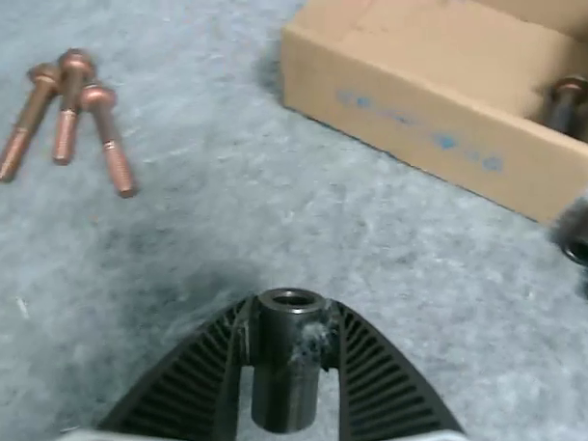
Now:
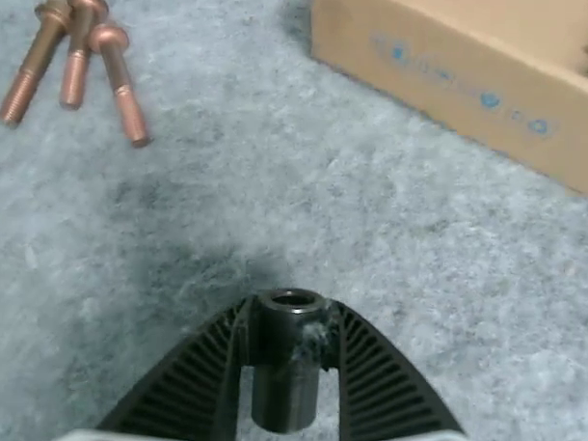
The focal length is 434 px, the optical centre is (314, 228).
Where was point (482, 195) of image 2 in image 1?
[447, 227]
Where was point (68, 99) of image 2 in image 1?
[59, 155]
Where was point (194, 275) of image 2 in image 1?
[181, 315]
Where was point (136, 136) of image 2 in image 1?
[124, 187]
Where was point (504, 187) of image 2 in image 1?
[467, 219]
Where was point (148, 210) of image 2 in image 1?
[137, 256]
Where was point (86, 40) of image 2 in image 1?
[76, 99]
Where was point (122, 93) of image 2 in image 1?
[110, 147]
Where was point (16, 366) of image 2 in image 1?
[13, 410]
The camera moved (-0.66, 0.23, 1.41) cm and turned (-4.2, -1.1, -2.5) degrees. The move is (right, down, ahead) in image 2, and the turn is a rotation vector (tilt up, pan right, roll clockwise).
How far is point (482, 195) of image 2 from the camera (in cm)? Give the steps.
In image 1: (447, 227)
Lens distortion: small
Corrected for the turn = (447, 227) rotated by (4.2, 1.1, 2.5) degrees = (457, 201)
Shift in x = 457 - 482 = -25 px
Pixels from centre = 457 - 314 = 143 px
Depth = (focal length * move right - pixels from centre * move ahead) / shift = (434 * (-0.66) - 143 * 1.41) / (-25) = (-286.44 - 201.63) / (-25) = -488.07 / (-25) = 19.5 cm
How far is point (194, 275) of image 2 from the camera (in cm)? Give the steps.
In image 1: (181, 315)
Lens distortion: small
Corrected for the turn = (181, 315) rotated by (4.2, 1.1, 2.5) degrees = (189, 276)
Shift in x = 189 - 194 = -5 px, too small to triangulate
Depth by eye ≈ 17.9 cm
